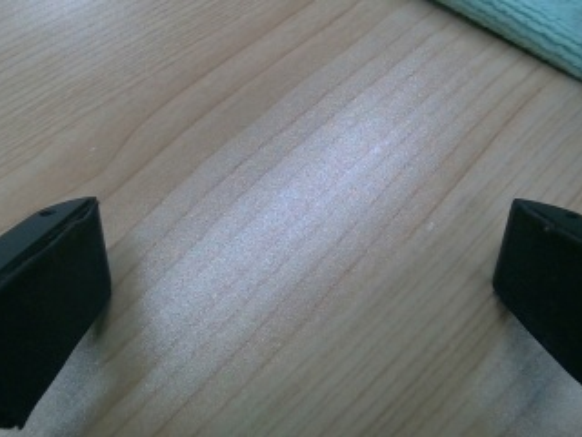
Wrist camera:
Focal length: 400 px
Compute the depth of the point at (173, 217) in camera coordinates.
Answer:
4 in.
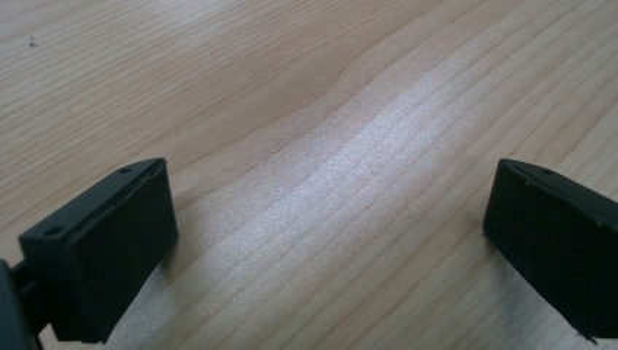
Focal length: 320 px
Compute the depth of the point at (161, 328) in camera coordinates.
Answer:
3 in.
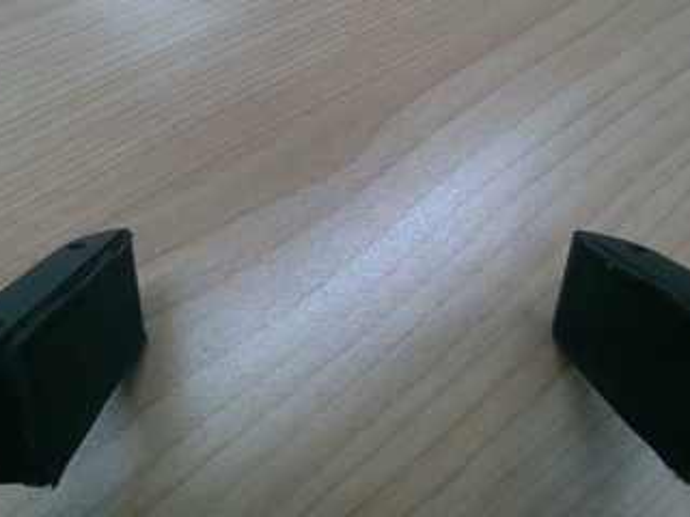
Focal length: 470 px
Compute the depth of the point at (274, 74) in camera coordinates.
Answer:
5 in.
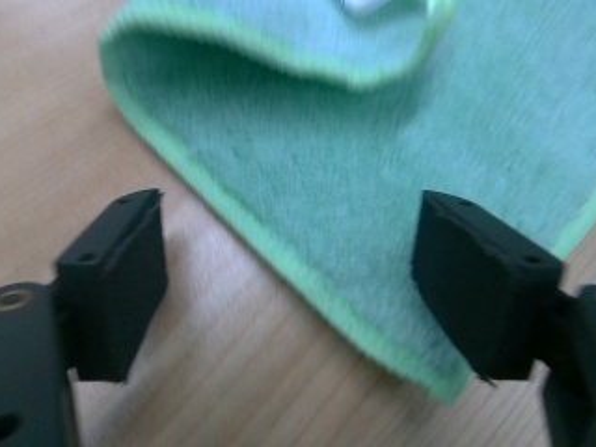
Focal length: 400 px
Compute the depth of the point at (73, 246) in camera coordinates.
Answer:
3 in.
